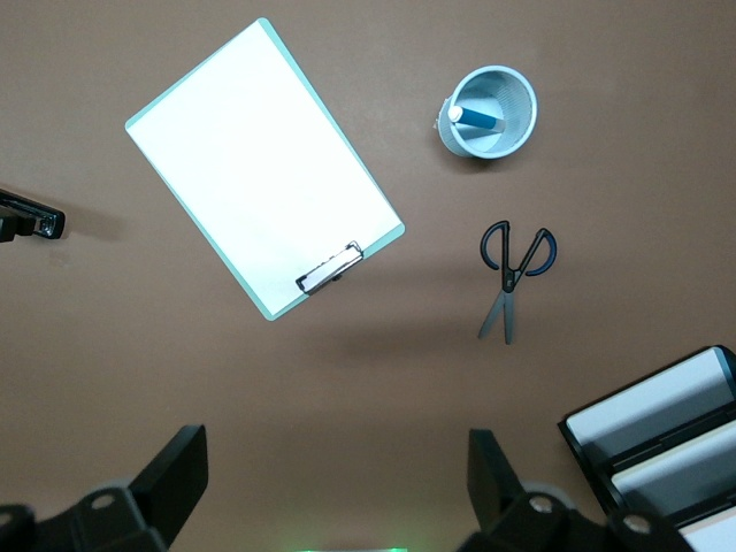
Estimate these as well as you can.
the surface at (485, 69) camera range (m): 0.442
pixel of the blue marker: (481, 119)
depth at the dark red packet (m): No dark red packet in this image.
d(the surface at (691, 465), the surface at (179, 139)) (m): 0.714
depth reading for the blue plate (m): Not found.
